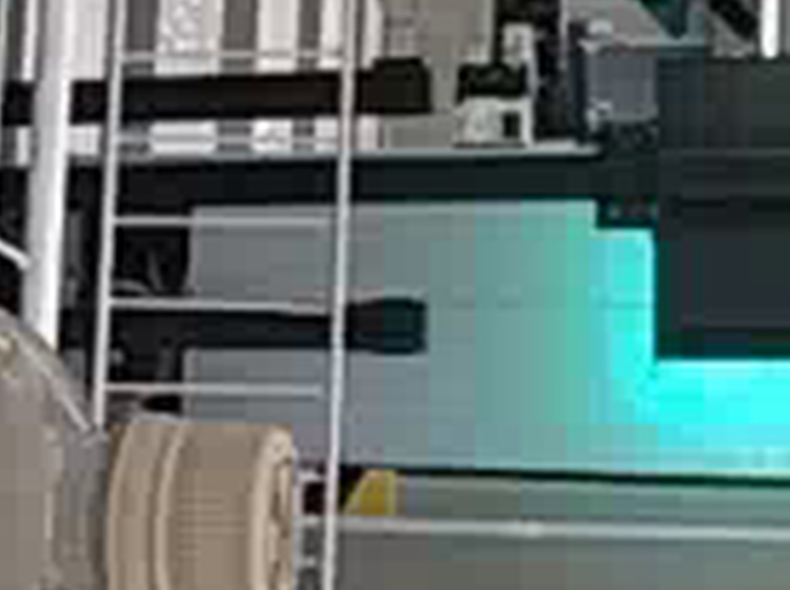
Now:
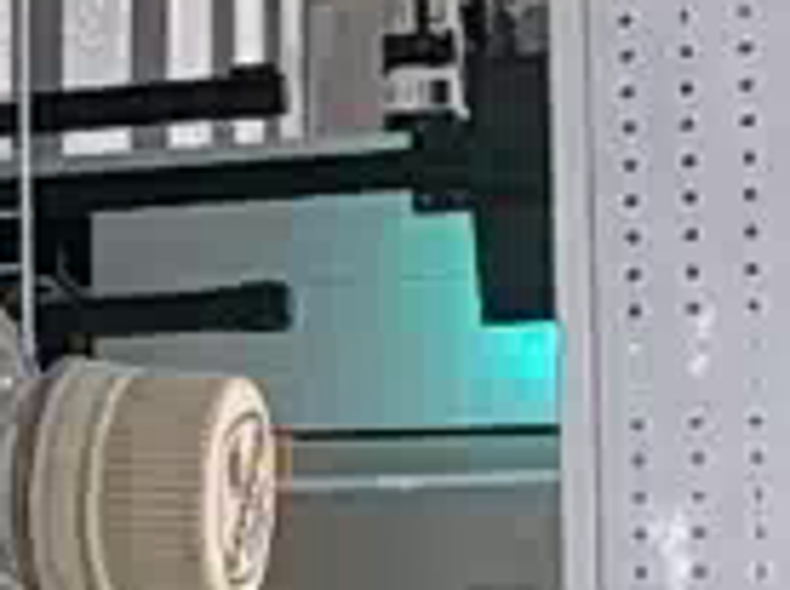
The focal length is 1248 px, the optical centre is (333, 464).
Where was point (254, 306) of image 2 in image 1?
[382, 325]
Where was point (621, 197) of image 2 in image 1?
out of view
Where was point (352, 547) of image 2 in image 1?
out of view
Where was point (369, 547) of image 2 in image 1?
out of view
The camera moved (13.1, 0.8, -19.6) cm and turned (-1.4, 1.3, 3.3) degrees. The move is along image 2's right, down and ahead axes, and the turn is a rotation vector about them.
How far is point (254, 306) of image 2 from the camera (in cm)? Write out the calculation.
Same point in image 1: (382, 325)
Lens distortion: small
Corrected for the turn = (382, 325) rotated by (1.4, -1.3, -3.3) degrees = (345, 292)
Parallax in x = 345 − 254 = 91 px
Pixels from centre = 345 − 333 = 12 px
Depth = (focal length × move right − pixels from centre × move ahead) / parallax = (1248 × 13.1 − 12 × (-19.6)) / 91 = (16348.8 − (-235.2)) / 91 = 16584 / 91 = 182.2 cm
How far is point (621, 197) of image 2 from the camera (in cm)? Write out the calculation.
Same point in image 1: out of view, so can't triangulate
Depth ≈ 53.6 cm
